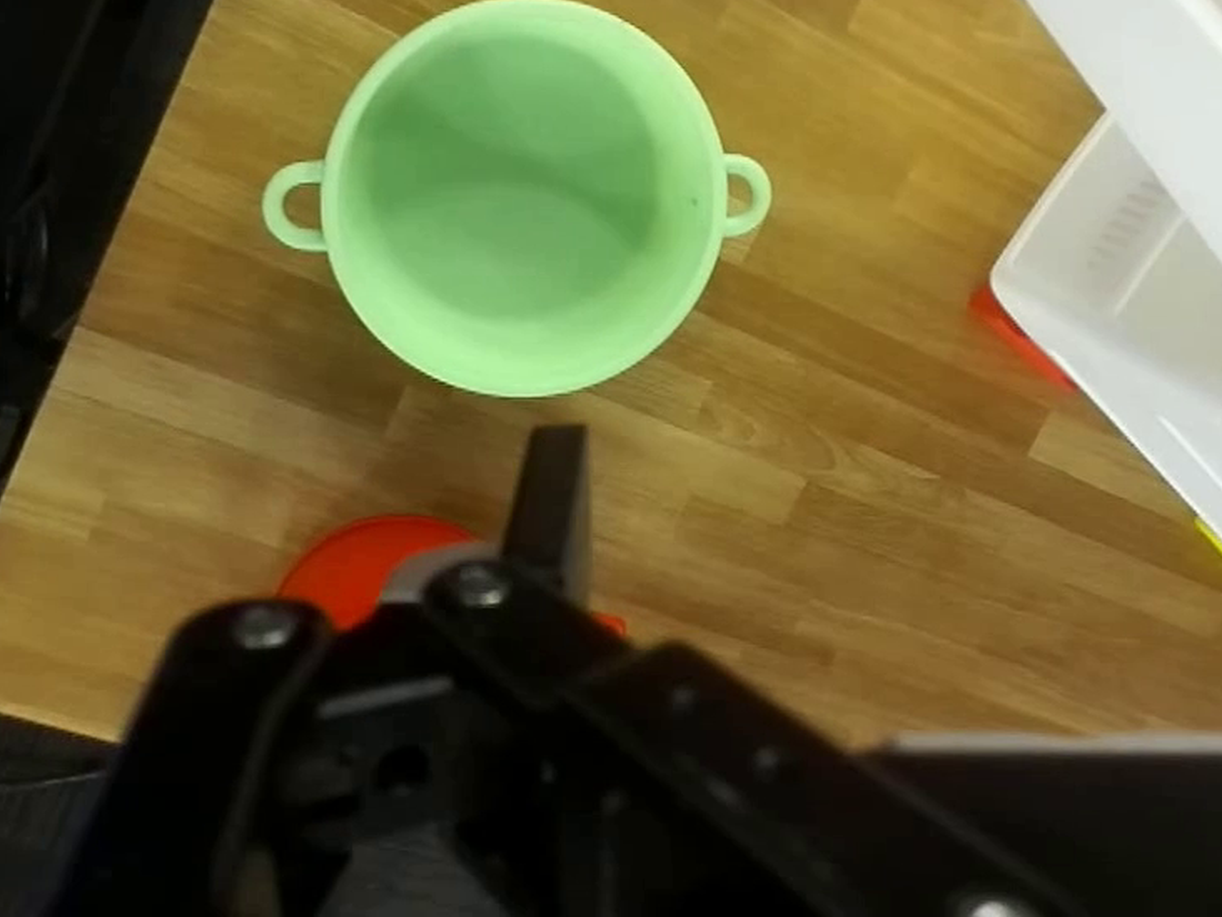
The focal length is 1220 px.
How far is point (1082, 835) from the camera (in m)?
0.09
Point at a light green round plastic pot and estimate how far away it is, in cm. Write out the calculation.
Pixel: (525, 171)
Opposite edges: (382, 342), (666, 53)
Size in the image = √((666 − 382)² + (342 − 53)²) = 405 px
Physical size ≈ 15.7 cm
Distance = focal length × physical size ÷ size in the image = 1220 × 15.7 ÷ 405 = 47.3 cm
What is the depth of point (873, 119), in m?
0.55
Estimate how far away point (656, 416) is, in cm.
57.2
